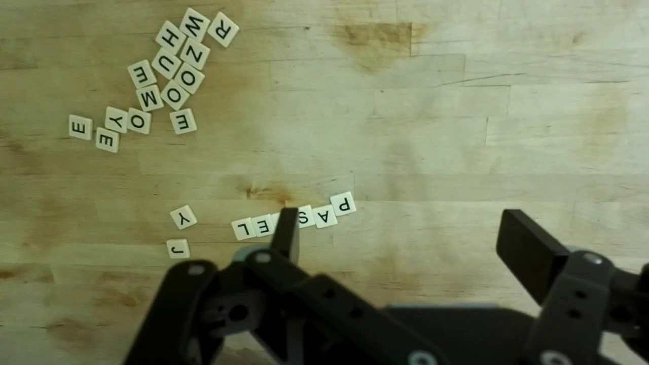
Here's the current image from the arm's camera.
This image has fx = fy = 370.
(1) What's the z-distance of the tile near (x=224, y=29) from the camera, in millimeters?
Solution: about 286 mm
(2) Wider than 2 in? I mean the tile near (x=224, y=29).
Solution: no
